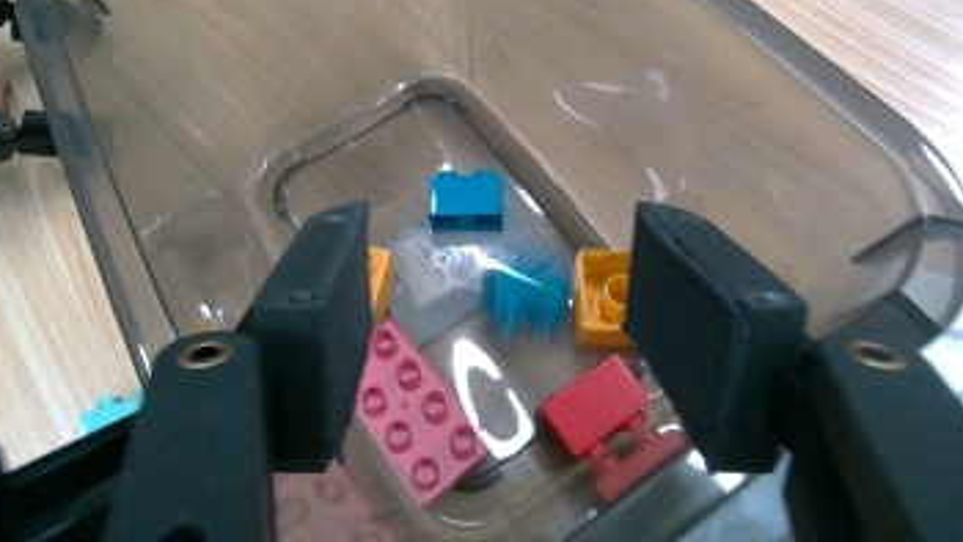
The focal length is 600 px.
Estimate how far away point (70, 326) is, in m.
0.27
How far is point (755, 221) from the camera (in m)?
0.18
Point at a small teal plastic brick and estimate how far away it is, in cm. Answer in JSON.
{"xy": [463, 193], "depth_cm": 26.0}
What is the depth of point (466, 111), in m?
0.30
